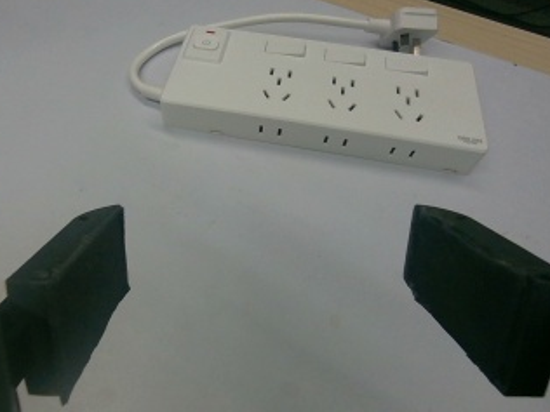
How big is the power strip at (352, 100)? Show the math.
Physical size ≈ 20.9 cm
Endpoints: (171, 74), (481, 120)
Size in pixels = √((481 - 171)² + (120 - 74)²) = 313 px
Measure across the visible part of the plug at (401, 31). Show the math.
Physical size ≈ 4.8 cm
Endpoints: (371, 31), (435, 31)
Size in pixels = 435 - 371 = 64 px
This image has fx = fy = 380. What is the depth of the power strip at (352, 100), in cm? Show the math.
Depth = focal length · physical size / size in pixels = 380 · 20.9 / 313 = 25.4 cm
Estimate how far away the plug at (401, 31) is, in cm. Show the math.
Depth = focal length · physical size / size in pixels = 380 · 4.8 / 64 = 28.5 cm
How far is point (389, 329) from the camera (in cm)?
19.9
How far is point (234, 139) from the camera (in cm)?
26.6
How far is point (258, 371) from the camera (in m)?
0.188
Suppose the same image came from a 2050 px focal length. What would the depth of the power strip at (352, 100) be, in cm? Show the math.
Depth = focal length · physical size / size in pixels = 2050 · 20.9 / 313 = 136.9 cm
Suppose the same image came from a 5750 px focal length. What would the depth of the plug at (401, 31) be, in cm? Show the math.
Depth = focal length · physical size / size in pixels = 5750 · 4.8 / 64 = 431.2 cm
